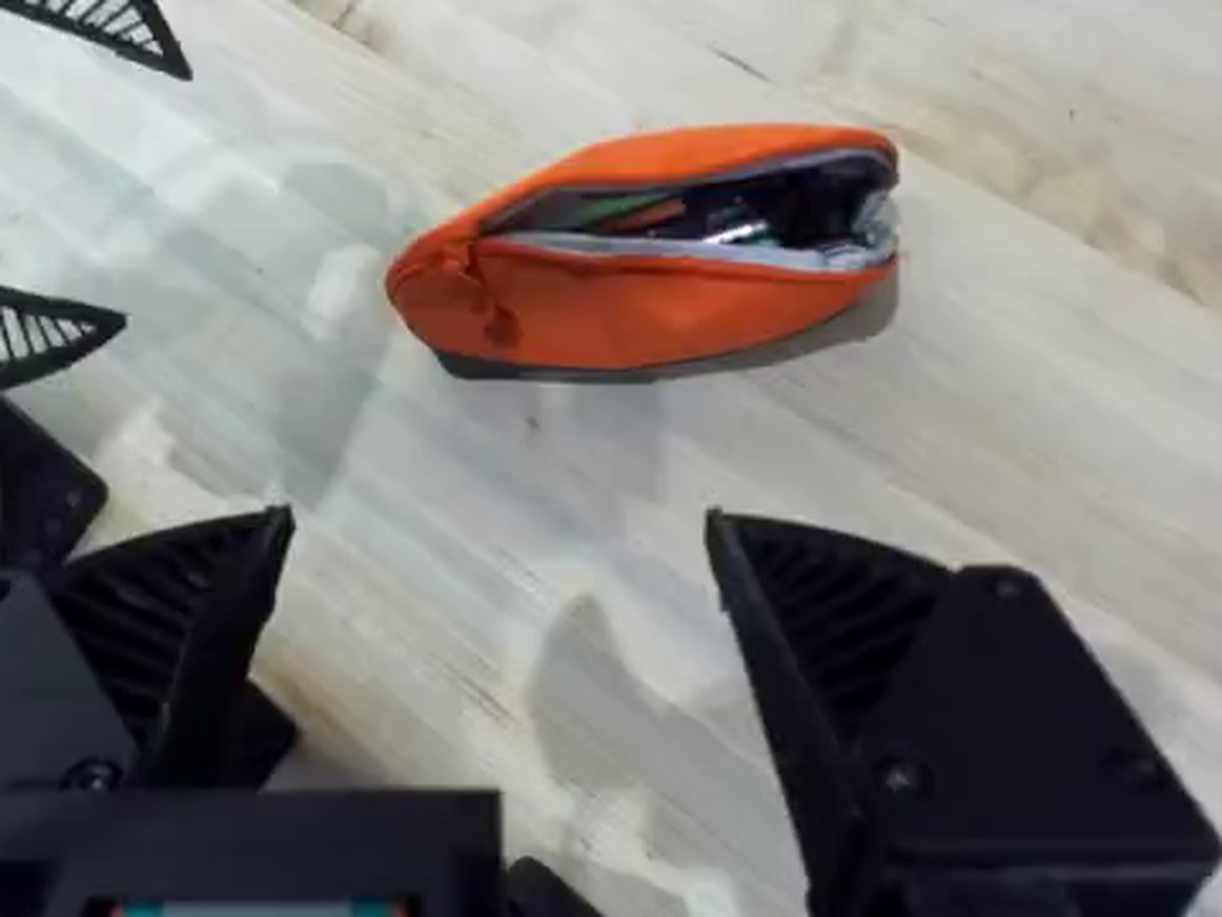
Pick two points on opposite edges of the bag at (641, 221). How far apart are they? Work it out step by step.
Physical span ≈ 10.4 cm
Edges: (631, 137), (660, 369)
Apparent span = √((660 − 631)² + (369 − 137)²) = 234 px
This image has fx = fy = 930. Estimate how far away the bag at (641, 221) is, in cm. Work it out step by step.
Depth = focal length × physical span / apparent span = 930 × 10.4 / 234 = 41.3 cm
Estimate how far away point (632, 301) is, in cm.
40.3
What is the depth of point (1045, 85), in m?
0.437
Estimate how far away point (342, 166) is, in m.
0.522
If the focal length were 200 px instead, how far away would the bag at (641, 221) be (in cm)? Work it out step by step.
Depth = focal length × physical span / apparent span = 200 × 10.4 / 234 = 8.9 cm
